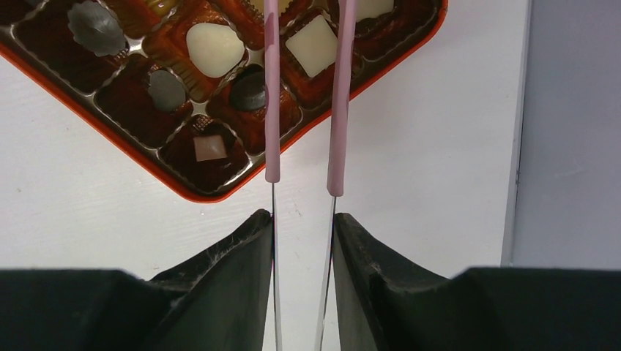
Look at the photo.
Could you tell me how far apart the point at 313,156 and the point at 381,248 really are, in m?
0.163

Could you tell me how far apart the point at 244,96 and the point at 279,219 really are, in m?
0.124

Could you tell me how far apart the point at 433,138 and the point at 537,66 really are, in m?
0.100

